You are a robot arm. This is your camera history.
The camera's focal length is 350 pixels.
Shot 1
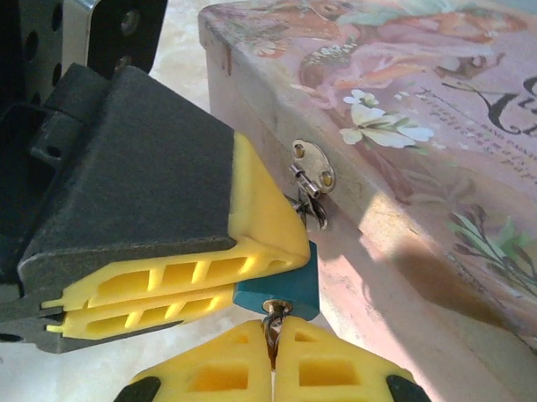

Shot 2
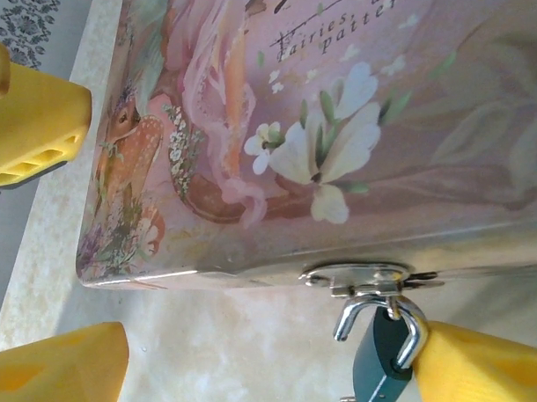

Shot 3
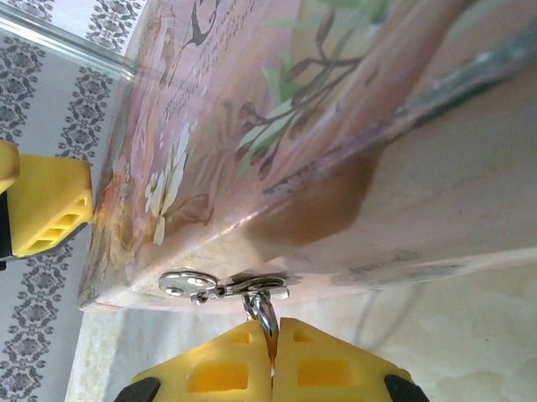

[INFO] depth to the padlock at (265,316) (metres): 0.090
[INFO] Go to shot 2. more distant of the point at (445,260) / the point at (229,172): point at (229,172)
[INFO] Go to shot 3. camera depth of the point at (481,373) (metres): 0.096
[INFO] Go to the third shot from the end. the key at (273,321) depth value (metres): 0.089
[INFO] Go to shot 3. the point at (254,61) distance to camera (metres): 0.065
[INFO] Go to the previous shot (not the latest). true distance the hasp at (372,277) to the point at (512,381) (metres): 0.031
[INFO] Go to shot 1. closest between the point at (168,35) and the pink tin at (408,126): pink tin at (408,126)
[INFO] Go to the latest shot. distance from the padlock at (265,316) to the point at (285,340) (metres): 0.013
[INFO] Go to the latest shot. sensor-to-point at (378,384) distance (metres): 0.061
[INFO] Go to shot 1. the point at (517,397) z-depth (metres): 0.085
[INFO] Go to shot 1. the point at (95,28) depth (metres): 0.109
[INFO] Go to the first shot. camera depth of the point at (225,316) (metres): 0.183
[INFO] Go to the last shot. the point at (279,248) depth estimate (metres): 0.073
